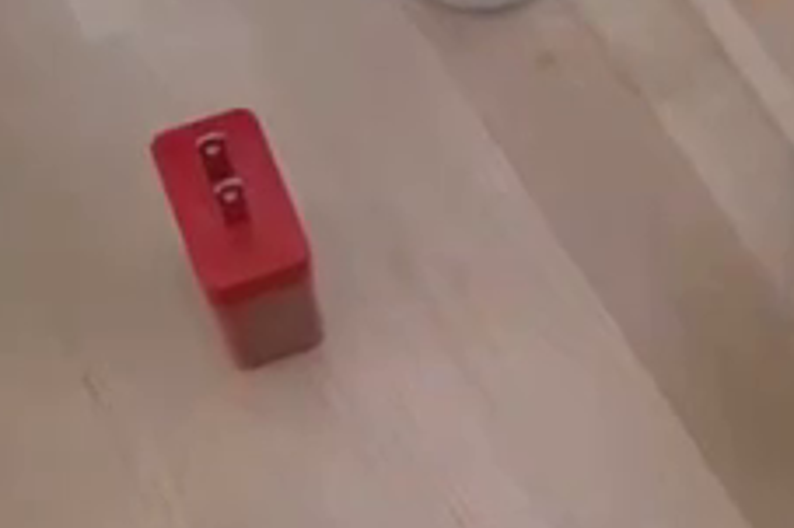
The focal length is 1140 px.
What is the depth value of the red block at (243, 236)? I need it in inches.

That's 11 in.

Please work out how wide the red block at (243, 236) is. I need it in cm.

Around 3 cm across.

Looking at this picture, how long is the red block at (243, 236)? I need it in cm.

My estimate is 6 cm.

